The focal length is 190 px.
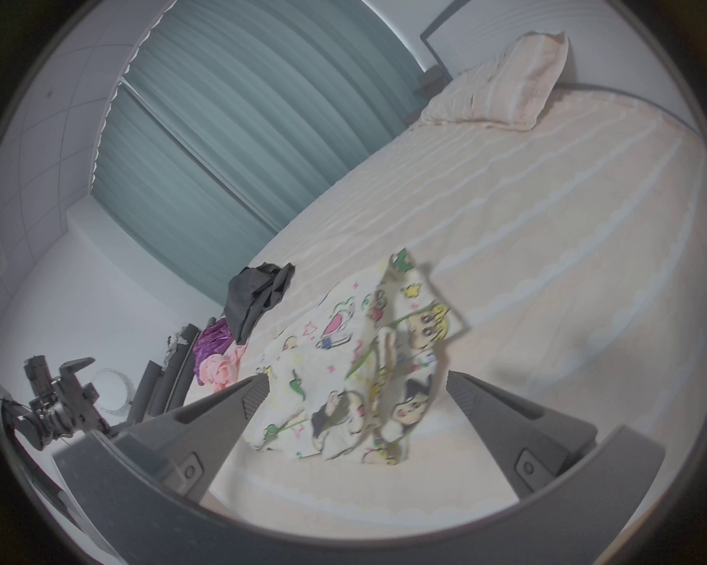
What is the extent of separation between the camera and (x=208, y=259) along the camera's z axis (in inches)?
72.78

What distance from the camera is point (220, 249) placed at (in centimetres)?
177.7

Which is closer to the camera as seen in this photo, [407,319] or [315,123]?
[407,319]

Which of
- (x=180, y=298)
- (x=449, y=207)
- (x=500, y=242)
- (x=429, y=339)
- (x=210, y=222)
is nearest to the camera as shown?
(x=429, y=339)

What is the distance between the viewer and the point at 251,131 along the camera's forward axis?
1.094 metres

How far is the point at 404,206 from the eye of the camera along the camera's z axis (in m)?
0.360

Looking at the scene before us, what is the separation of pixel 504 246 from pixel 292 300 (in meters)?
0.419

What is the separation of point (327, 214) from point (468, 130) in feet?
1.847

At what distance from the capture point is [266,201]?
1479 millimetres

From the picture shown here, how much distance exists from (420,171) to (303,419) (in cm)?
53.4

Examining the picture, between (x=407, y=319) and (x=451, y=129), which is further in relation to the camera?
(x=451, y=129)

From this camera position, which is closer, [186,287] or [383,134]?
[383,134]

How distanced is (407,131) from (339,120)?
1.900 feet

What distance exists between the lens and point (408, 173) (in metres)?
0.457

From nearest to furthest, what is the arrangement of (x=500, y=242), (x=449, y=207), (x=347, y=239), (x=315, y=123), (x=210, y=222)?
(x=500, y=242), (x=449, y=207), (x=347, y=239), (x=315, y=123), (x=210, y=222)

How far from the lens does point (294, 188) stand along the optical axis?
143.1 cm

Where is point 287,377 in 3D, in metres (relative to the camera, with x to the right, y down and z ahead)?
(-0.074, 0.106, 0.193)

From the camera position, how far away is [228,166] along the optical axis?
1.244m

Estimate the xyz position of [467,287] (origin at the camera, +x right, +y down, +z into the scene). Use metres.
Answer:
(0.119, 0.005, 0.180)

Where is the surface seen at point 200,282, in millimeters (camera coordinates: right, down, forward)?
(-1966, -5, 2053)

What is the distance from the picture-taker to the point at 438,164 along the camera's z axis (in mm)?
382

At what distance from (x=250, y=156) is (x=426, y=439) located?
1.801 meters

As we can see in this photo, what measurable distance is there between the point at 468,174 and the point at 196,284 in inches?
113.80
